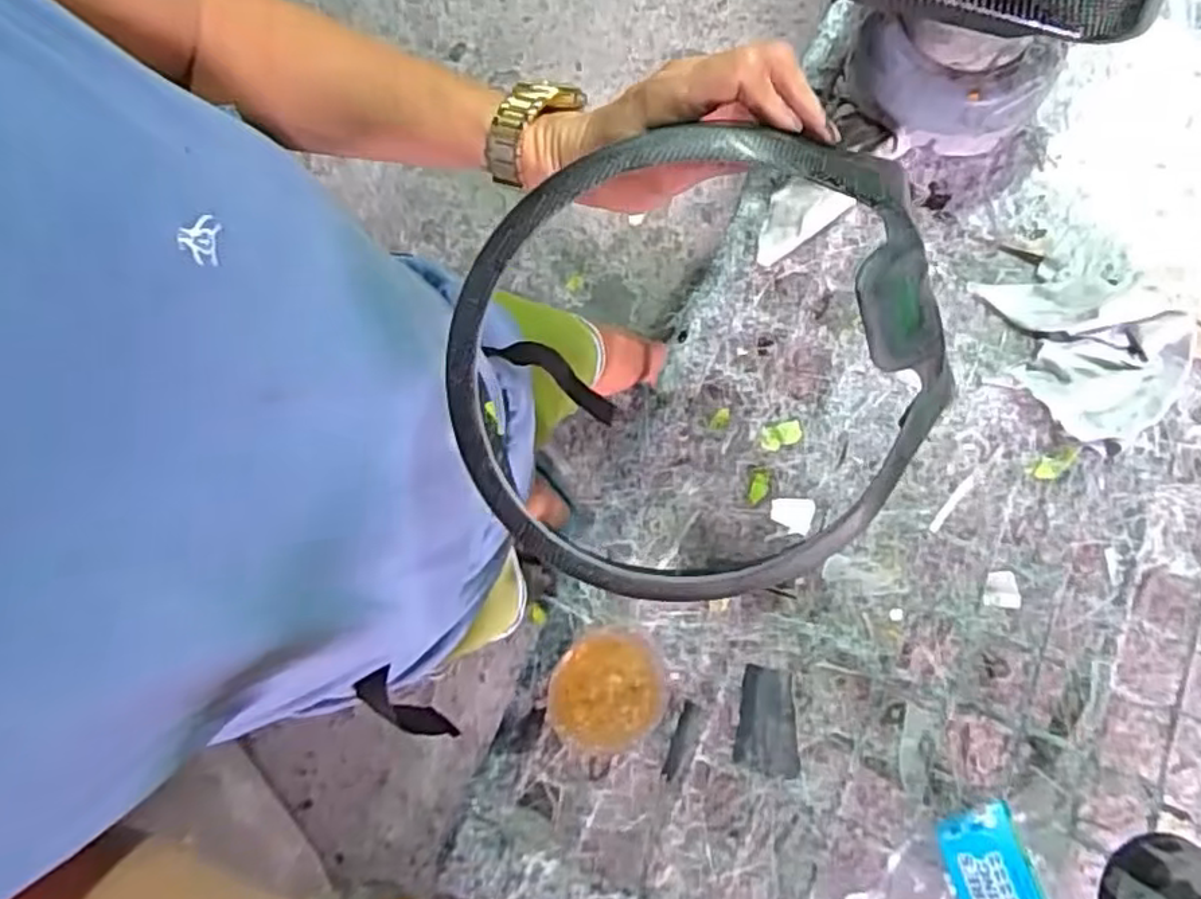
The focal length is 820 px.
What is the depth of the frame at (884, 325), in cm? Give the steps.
Edge pixels: (446, 369), (952, 369)
Actual size ≈ 22.9 cm
Size in pixels = 952 - 446 = 506 px
Depth = focal length × actual size / size in pixels = 820 × 22.9 / 506 = 37.1 cm
